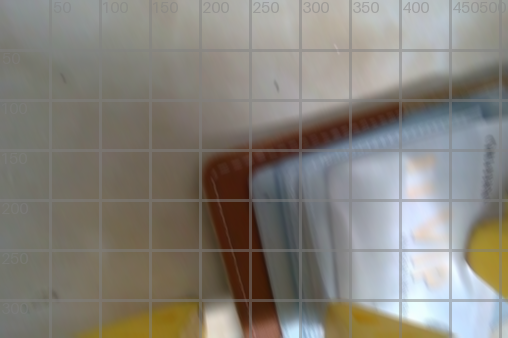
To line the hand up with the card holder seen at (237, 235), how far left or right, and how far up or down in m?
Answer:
left 0.007 m, up 0.028 m
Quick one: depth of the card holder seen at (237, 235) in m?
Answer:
0.081 m
